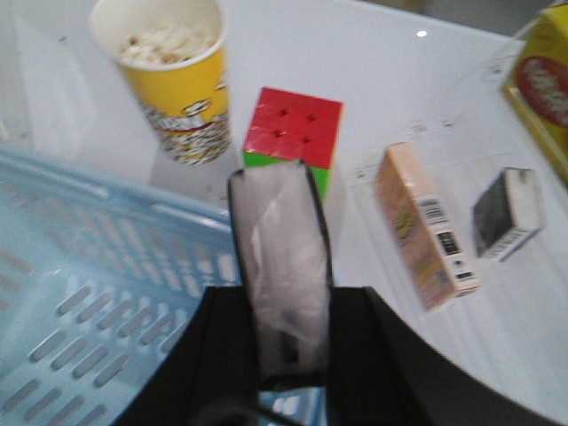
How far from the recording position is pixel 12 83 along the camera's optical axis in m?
0.56

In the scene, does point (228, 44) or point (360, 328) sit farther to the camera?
point (228, 44)

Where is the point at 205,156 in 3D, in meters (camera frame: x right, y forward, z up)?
(-0.088, 0.504, 0.053)

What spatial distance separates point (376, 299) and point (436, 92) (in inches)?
21.31

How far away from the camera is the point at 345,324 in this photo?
9.8cm

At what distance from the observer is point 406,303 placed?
1.479ft

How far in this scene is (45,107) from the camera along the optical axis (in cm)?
54.5

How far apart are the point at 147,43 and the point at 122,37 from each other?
0.02 m

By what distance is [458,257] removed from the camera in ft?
1.26

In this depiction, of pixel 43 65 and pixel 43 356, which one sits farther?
pixel 43 65

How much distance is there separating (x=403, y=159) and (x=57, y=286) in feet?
1.20

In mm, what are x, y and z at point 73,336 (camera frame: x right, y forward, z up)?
(-198, 419, -128)

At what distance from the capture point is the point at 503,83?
0.39 metres

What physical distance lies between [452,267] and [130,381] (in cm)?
30.5

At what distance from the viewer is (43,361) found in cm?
40.8

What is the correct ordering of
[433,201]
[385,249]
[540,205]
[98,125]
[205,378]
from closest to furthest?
1. [205,378]
2. [540,205]
3. [433,201]
4. [385,249]
5. [98,125]

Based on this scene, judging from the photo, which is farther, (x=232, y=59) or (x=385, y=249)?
(x=232, y=59)

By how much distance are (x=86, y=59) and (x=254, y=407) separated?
610mm

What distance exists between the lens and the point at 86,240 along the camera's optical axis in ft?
1.23

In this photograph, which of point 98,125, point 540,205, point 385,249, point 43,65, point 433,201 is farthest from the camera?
point 43,65

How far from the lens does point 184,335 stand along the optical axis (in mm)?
94

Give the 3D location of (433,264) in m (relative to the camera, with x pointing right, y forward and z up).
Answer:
(0.139, 0.400, -0.056)

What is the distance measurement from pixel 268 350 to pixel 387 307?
0.03 meters
